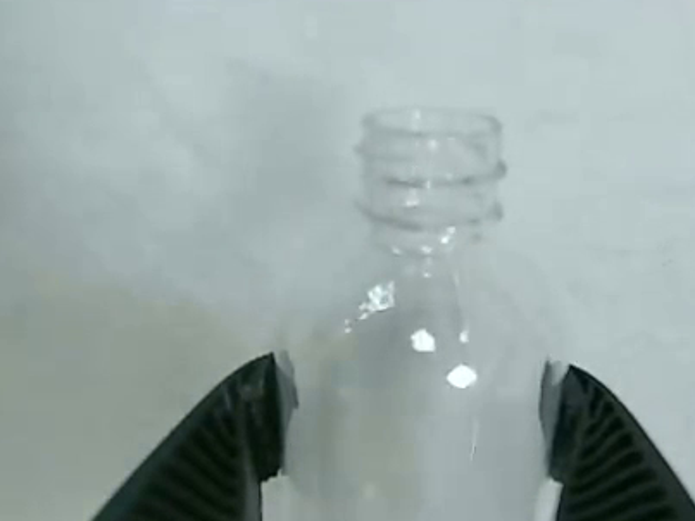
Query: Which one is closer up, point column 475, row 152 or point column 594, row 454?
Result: Point column 594, row 454
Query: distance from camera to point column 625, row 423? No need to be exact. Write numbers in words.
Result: One hundred ten millimetres
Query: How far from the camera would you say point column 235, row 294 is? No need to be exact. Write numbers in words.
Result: One hundred sixty-two millimetres
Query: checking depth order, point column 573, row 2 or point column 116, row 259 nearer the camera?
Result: Point column 573, row 2
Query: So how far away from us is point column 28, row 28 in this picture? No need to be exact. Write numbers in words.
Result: One hundred fifty-two millimetres
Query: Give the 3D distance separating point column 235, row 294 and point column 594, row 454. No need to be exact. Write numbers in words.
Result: Eighty-three millimetres
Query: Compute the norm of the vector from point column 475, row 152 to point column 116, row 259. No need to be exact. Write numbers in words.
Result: Seventy-five millimetres
